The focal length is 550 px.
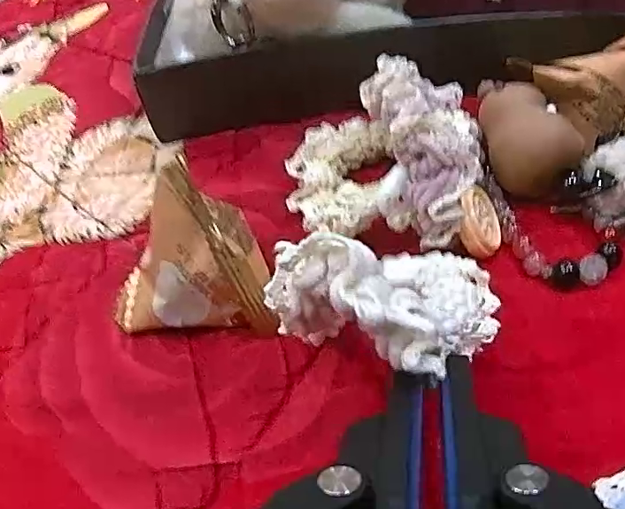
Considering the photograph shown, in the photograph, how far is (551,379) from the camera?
5.56 inches

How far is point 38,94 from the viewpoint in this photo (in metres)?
0.284

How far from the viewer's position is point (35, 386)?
0.537 feet

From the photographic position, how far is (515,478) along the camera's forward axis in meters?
0.075

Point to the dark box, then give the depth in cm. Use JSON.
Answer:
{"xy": [304, 81], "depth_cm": 21.7}

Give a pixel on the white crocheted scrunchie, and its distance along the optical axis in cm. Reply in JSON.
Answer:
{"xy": [388, 298], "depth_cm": 12.0}

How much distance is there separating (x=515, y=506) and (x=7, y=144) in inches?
11.26

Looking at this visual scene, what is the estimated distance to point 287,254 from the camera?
13.1 cm

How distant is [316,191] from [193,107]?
0.074 metres

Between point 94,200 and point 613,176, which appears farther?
point 94,200

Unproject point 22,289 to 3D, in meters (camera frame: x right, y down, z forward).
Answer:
(-0.115, 0.014, 0.191)

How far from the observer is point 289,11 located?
19.1cm

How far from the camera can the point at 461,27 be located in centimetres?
20.1

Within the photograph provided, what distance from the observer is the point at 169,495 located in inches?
5.41

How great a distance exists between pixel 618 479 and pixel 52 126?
28.4 centimetres

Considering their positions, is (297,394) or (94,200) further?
(94,200)

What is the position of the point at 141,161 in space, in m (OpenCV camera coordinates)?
(-0.076, -0.039, 0.228)

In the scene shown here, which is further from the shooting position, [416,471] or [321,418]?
[321,418]

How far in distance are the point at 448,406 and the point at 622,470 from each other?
65 mm
